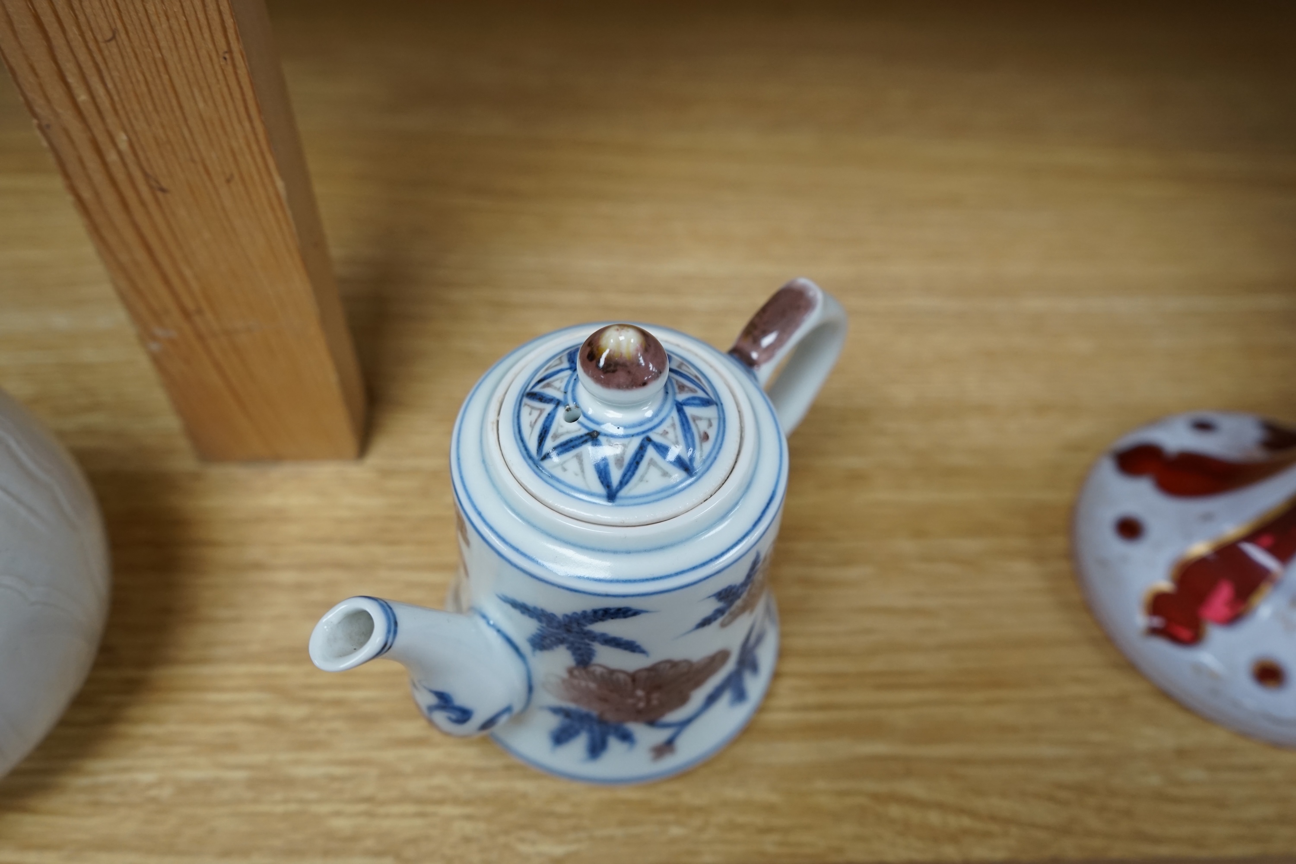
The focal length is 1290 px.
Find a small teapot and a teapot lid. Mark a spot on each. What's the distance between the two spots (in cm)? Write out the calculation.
Small teapot: pixel (609, 547), depth ≈ 28.7 cm
Teapot lid: pixel (620, 428), depth ≈ 29.0 cm
Difference across the image ≈ 2.7 cm
Depth difference = 29.0 − 28.7 = 0.3 cm
Total distance = √(difference across the image² + depth difference²) = √(2.7² + 0.3²) = 2.7 cm
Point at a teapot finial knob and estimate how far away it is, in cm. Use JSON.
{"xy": [622, 364], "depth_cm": 28.0}
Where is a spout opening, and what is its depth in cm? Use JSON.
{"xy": [353, 633], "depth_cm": 28.5}
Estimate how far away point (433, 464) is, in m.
0.422
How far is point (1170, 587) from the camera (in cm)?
37.4
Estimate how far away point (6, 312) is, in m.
0.451
